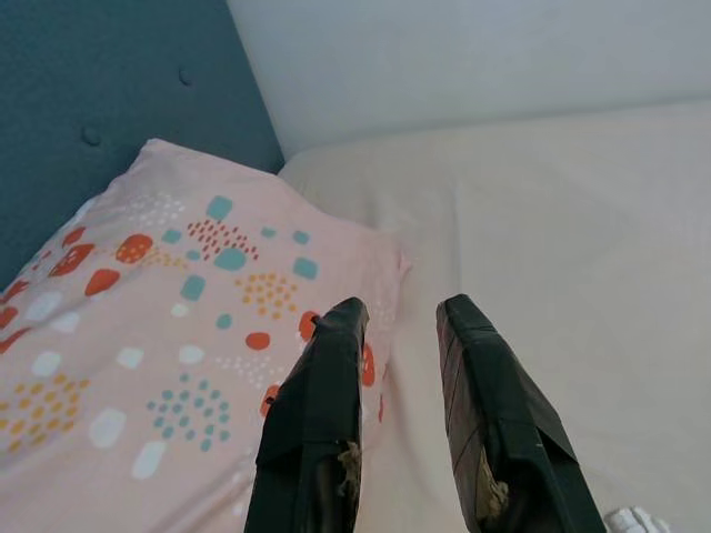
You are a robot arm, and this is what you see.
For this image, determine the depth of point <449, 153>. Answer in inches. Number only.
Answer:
31.2
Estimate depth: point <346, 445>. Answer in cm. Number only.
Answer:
6.4
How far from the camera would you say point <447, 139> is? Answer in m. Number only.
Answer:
0.834
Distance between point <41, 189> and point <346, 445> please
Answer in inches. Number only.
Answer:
19.6
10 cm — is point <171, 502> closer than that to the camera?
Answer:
No.
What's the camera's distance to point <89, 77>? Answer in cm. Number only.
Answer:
50.5
